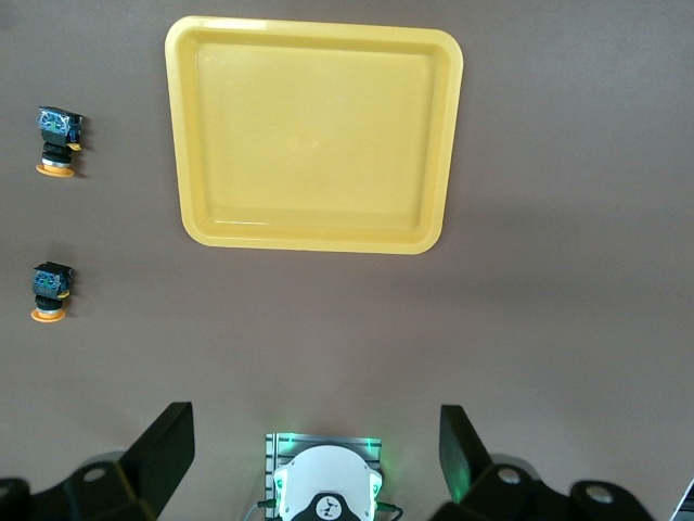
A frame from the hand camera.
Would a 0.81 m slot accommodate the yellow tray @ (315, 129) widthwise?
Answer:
yes
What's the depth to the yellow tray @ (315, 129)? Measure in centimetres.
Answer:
52.2 cm
